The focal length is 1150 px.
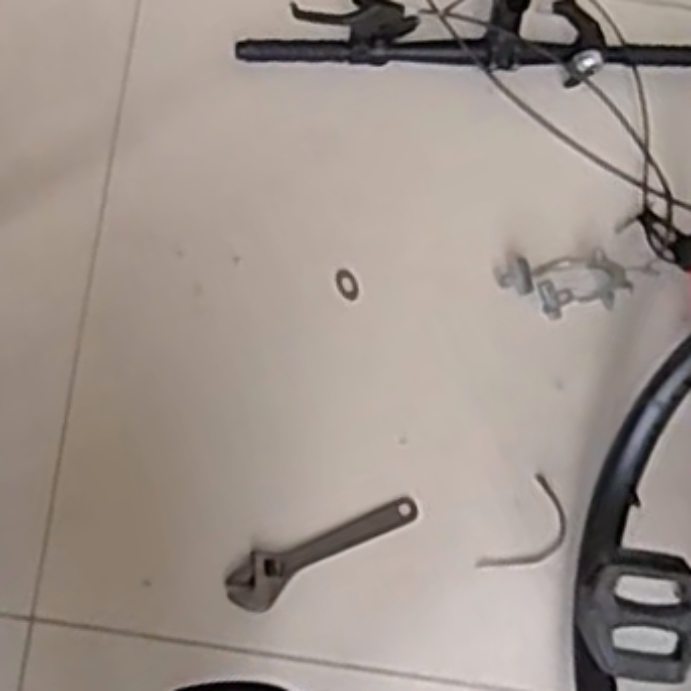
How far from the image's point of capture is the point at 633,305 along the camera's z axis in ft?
4.03

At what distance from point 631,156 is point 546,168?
0.316 ft

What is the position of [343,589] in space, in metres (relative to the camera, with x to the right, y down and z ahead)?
(-0.007, 0.215, 1.081)

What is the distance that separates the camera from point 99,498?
1.07m

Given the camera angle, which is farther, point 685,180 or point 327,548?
point 685,180

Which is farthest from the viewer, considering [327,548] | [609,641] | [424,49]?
[424,49]

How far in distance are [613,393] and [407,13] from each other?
17.97 inches

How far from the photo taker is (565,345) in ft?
3.99

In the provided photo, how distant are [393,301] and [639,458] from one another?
0.27m

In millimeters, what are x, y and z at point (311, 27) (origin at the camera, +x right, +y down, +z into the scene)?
(-37, -358, 1274)

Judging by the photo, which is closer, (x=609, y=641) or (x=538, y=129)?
(x=609, y=641)

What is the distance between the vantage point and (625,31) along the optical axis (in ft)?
4.42

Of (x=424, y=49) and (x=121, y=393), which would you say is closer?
(x=121, y=393)

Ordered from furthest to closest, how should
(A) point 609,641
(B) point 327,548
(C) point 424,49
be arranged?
(C) point 424,49, (B) point 327,548, (A) point 609,641

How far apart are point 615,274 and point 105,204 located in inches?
20.19

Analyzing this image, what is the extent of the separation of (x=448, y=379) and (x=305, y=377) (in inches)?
5.62

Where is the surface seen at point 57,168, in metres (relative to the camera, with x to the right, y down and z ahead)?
(-0.306, -0.187, 1.185)

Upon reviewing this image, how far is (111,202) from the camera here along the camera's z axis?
1178 millimetres

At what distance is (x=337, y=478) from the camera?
1122 mm

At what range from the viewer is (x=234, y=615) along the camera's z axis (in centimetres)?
104.9

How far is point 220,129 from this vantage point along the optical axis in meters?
1.24

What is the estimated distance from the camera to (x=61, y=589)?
3.388ft

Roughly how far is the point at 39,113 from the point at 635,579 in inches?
29.11
